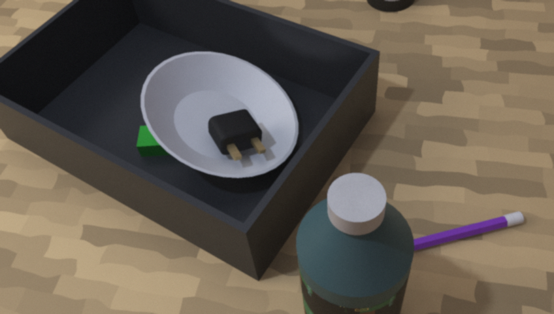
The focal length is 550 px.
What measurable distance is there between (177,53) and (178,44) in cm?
1.6

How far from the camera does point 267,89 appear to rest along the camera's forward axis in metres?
0.522

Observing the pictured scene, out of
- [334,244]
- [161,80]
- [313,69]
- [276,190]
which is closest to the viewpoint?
[334,244]

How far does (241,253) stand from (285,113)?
16.0 cm

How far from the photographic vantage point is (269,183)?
18.76 inches

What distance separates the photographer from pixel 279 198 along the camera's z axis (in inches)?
15.53

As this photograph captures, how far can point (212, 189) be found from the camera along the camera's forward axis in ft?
1.568

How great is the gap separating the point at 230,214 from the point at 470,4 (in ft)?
1.177

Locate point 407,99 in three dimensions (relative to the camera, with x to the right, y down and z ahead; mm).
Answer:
(125, -55, 525)

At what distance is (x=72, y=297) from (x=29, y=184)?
131 mm

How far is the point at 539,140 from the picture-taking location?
1.582ft

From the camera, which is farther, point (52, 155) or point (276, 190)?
point (52, 155)

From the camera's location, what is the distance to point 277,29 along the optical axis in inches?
19.83

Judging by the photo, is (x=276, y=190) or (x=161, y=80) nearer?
(x=276, y=190)

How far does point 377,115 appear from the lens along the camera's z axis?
516 millimetres

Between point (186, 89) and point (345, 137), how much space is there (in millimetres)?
153

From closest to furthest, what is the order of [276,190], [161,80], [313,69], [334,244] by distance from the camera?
1. [334,244]
2. [276,190]
3. [161,80]
4. [313,69]

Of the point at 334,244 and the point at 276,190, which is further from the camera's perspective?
the point at 276,190

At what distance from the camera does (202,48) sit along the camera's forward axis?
1.940 feet

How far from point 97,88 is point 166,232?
196 mm

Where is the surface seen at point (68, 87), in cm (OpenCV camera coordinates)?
(-21.8, -7.2, 57.3)

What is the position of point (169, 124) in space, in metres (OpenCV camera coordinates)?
(-0.093, -0.028, 0.473)

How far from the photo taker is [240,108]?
1.691ft
